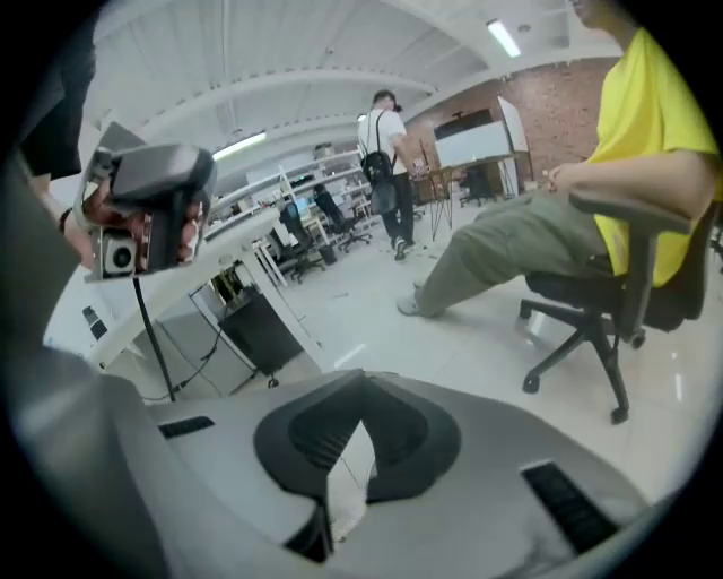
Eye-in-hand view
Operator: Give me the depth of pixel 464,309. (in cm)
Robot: 85.6
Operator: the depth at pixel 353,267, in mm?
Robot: 2122
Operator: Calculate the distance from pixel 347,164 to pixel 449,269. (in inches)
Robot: 176.7
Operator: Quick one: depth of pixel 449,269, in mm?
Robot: 575
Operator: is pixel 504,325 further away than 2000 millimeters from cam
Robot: No
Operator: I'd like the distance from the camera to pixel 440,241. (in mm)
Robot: 1794
